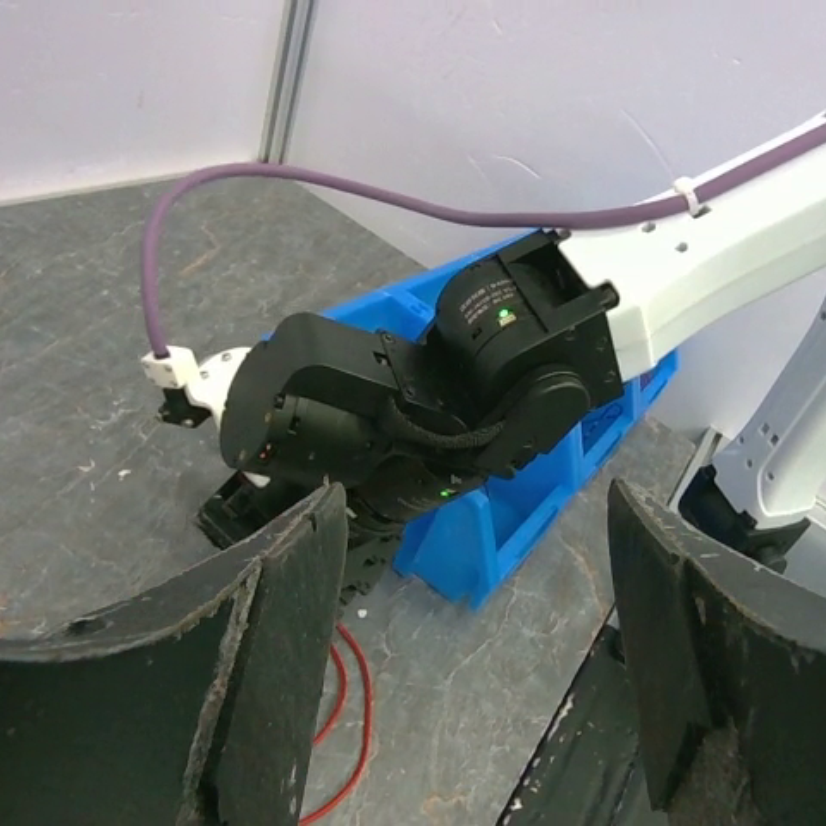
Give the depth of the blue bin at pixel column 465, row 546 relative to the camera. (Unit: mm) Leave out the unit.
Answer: 474
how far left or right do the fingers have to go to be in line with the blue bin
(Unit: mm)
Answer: left by 11
